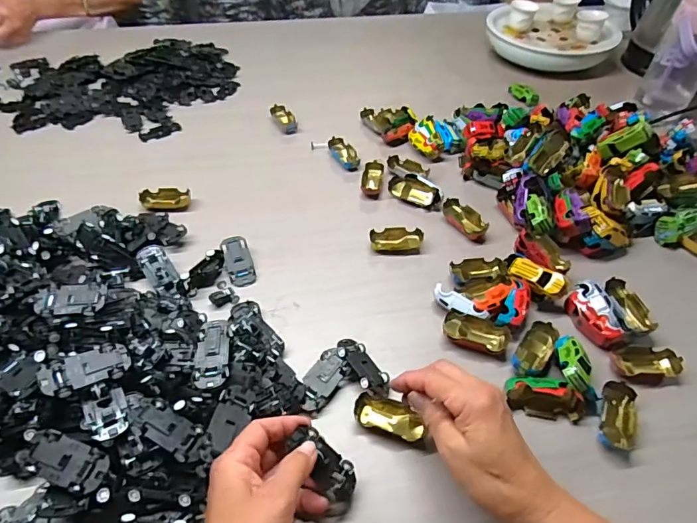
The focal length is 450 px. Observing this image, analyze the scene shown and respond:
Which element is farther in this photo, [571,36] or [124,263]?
[571,36]

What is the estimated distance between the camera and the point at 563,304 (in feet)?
1.637

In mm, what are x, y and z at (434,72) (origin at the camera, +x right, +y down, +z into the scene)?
(170, -374, 898)

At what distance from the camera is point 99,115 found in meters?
0.747

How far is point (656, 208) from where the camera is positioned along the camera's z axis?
0.573 meters

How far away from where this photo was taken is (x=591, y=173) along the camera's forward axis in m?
0.589

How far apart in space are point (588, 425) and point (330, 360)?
0.796 feet

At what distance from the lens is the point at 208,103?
31.12 inches

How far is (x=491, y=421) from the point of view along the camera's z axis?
319mm

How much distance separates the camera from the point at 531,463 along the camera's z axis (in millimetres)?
313

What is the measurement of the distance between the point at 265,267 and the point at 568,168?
41.3 cm

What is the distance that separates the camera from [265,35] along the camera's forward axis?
951 millimetres

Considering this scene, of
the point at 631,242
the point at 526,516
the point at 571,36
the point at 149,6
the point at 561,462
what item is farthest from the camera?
the point at 149,6

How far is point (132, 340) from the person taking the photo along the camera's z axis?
1.314ft

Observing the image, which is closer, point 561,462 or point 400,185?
point 561,462

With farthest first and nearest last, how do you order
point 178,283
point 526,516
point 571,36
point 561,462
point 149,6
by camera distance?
point 149,6
point 571,36
point 178,283
point 561,462
point 526,516

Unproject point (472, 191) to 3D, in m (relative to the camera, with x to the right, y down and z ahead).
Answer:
(0.175, -0.099, 0.640)

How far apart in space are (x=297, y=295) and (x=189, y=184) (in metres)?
0.257

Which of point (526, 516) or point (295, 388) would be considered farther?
point (295, 388)

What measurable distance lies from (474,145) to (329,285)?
0.289 m

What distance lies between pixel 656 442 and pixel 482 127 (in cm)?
44.6

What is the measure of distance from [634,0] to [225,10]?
5.508ft

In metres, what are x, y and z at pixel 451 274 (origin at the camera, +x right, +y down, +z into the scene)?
(0.118, 0.015, 0.519)
